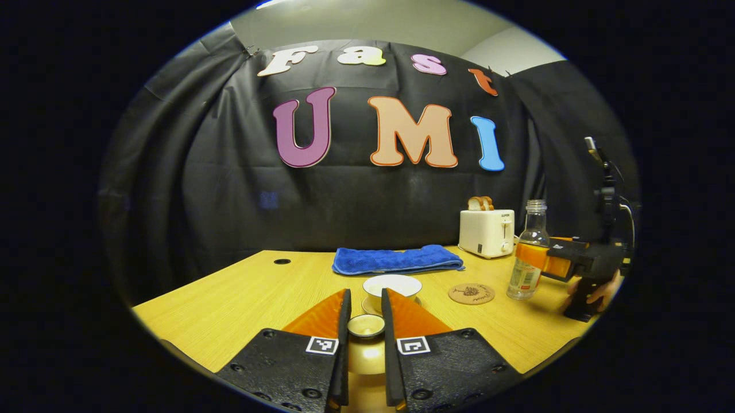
1. At what distance from the camera does point column 500, row 137 appear?
Around 626 millimeters.
2. between point column 478, row 198 and point column 447, row 312 which is further from camera
Point column 478, row 198.
3. how about point column 312, row 78, is it farther than 1200 millimeters from the camera
No.
4. What's the z-distance of point column 275, row 144 from the camera?
Around 573 millimeters.
